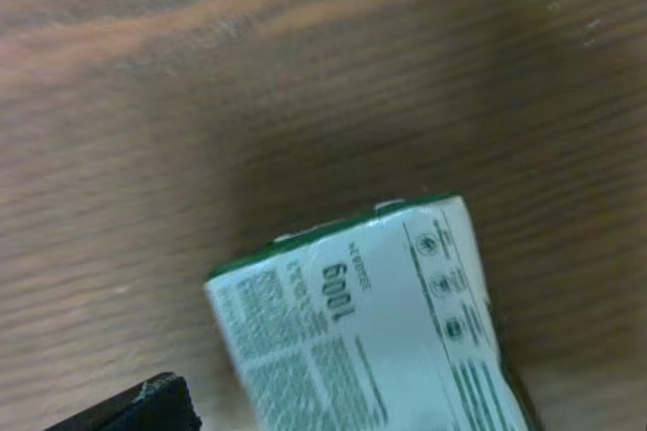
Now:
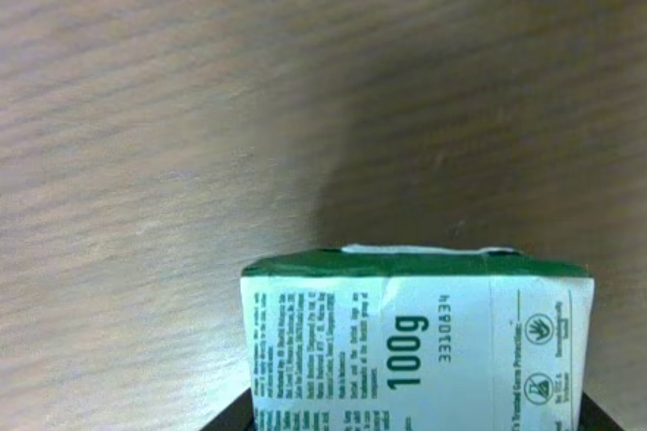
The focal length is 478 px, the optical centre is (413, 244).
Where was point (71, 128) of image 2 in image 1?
[58, 208]
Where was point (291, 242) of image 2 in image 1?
hidden
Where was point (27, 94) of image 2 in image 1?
[22, 182]
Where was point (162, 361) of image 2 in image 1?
hidden
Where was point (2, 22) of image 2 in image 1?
[8, 126]
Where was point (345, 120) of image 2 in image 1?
[290, 198]
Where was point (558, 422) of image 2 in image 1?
moved
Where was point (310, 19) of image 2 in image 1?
[262, 120]
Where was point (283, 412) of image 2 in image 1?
moved
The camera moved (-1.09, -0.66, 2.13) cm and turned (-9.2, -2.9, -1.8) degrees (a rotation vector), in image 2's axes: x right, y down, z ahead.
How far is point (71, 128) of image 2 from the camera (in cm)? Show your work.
Same point in image 1: (58, 208)
Lens distortion: small
Without the rotation = (58, 208) rotated by (9.2, 2.9, 1.8) degrees = (88, 121)
Disparity in x = 88 - 71 = 17 px
Pixels from centre = 88 - 413 = -325 px
Depth = (focal length × move right - pixels from centre × move ahead) / disparity = (478 × (-1.09) - (-325) × 2.13) / 17 = (-521.02 - (-692.25)) / 17 = 171.23 / 17 = 10.1 cm
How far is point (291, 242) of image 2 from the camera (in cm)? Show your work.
Same point in image 1: hidden, so can't triangulate
Depth ≈ 10.9 cm
